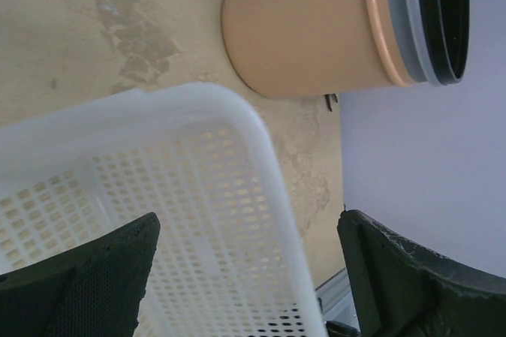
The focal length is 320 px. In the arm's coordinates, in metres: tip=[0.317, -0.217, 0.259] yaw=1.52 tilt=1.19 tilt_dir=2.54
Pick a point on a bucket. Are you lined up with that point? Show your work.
Bucket: at (325, 35)
Spot straight below the gripper: (49, 201)
Offset right in the picture ~ 0.216 m
Offset up in the picture ~ 0.193 m
Picture right, in the arm's axes = (cos(yaw), sin(yaw)) = (cos(1.52), sin(1.52)) = (0.051, 0.999)
Picture up, in the arm's axes = (-sin(yaw), cos(yaw)) = (-0.999, 0.051)
Move = offset right * picture right + offset up * picture up = 0.216 * (0.051, 0.999) + 0.193 * (-0.999, 0.051) = (-0.182, 0.226) m
Goal = tip + move = (0.317, -0.217) + (-0.182, 0.226) = (0.135, 0.009) m
Length of the move = sqrt((-0.182)**2 + 0.226**2) = 0.290 m
Lined up (within 0.02 m)? 0.290 >= 0.02, so no
